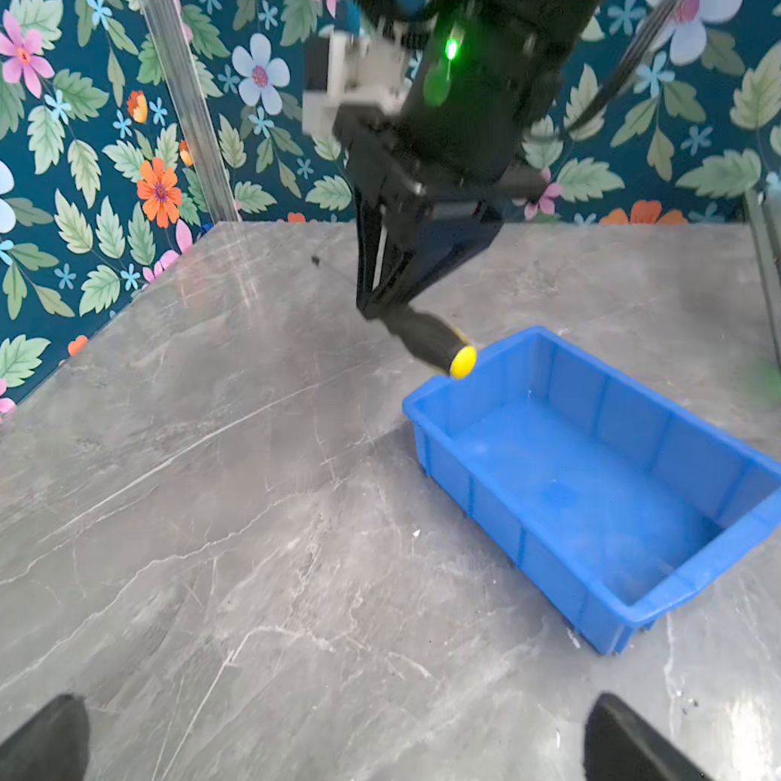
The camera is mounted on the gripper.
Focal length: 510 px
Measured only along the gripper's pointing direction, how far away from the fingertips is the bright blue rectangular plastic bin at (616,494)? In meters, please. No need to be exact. The bright blue rectangular plastic bin: 0.24m.
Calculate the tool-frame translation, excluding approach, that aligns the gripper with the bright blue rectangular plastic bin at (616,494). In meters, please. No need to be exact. You'd move 0.19m right and 0.11m down.
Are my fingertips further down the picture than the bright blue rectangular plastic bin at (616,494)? Yes.
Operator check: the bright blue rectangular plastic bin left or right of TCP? Right, judging by the image.
